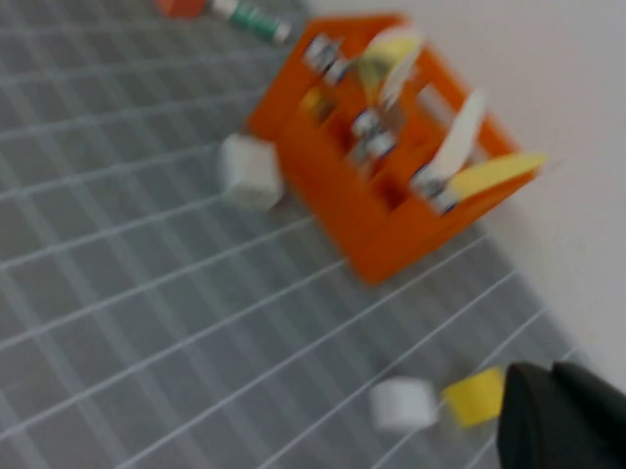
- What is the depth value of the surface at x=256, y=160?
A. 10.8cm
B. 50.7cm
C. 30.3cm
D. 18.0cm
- B.
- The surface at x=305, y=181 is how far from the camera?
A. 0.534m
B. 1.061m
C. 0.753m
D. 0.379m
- A.
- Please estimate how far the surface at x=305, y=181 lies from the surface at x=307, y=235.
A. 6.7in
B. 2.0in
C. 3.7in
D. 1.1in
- B.
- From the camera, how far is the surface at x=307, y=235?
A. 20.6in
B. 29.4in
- A.
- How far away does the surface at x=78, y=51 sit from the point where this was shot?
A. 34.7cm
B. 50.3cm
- B.
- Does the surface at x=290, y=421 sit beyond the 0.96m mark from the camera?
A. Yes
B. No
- B.
